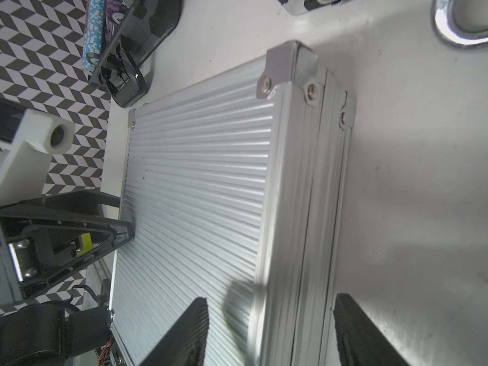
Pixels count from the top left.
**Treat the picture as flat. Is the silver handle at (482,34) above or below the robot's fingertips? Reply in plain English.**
In the picture, the silver handle at (482,34) is above the robot's fingertips.

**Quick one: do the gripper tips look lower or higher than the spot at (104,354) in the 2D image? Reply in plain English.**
The gripper tips are higher in the 2D image.

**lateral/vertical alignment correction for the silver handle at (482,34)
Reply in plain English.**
Move the gripper 3.7 in to the right and 3.9 in up.

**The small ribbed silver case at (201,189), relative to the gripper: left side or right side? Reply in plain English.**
Left, that's it.

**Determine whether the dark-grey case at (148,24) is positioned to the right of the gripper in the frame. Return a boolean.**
false

